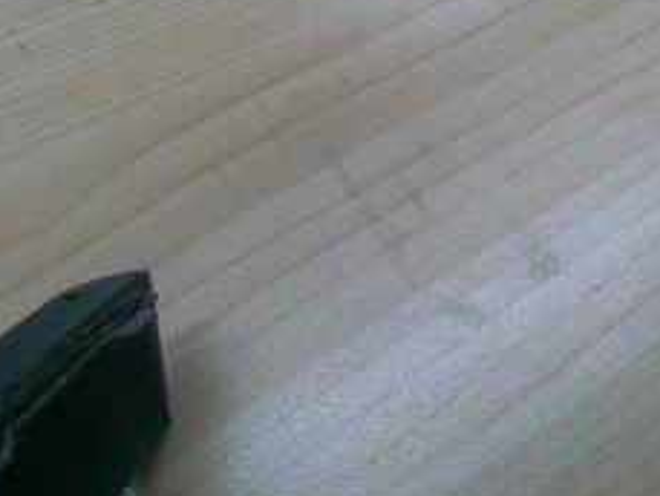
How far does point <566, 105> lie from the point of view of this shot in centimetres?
12.0 cm
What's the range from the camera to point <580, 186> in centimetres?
11.2 cm
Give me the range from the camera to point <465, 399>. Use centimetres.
9.9 cm
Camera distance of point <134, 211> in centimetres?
12.1 cm
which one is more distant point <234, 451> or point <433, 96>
point <433, 96>
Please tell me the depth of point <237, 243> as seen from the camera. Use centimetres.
11.6 cm
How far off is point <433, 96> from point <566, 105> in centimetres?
2.6 cm
